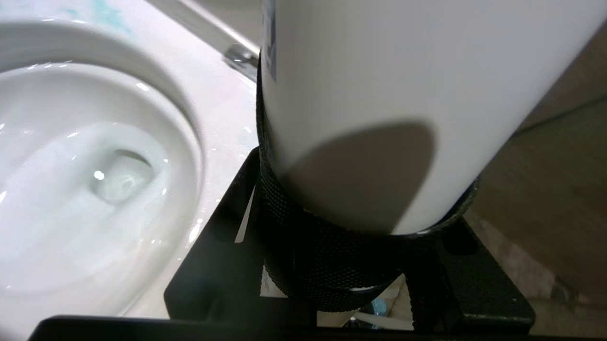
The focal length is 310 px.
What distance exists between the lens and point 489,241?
34.48 inches

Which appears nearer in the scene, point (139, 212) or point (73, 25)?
point (73, 25)

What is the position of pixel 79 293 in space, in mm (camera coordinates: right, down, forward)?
(-258, 142, 347)

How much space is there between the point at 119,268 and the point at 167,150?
0.159 metres

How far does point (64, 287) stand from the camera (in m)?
0.354

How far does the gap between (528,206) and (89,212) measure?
35.62 inches

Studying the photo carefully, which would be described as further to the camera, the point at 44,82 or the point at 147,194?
the point at 147,194

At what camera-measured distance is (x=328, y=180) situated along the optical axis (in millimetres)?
64

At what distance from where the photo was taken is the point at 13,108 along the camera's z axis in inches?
13.82

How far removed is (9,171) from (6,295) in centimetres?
14.5

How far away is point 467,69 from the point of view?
0.044 metres

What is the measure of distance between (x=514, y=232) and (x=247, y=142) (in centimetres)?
84.6

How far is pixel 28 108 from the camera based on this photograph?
359mm

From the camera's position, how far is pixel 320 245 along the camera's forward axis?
76 millimetres

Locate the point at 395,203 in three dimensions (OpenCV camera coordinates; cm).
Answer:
(1.9, 0.7, 6.4)

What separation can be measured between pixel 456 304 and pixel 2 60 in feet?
1.475

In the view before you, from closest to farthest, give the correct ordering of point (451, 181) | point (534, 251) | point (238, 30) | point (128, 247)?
1. point (451, 181)
2. point (238, 30)
3. point (128, 247)
4. point (534, 251)

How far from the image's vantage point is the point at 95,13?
30.5 cm

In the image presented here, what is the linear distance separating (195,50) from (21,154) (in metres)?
0.261

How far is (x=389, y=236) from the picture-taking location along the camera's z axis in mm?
71

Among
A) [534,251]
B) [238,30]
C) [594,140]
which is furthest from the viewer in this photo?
[534,251]

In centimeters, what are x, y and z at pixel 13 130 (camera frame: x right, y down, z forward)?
(-34.8, -4.7, 36.1)

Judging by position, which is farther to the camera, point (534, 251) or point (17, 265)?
point (534, 251)
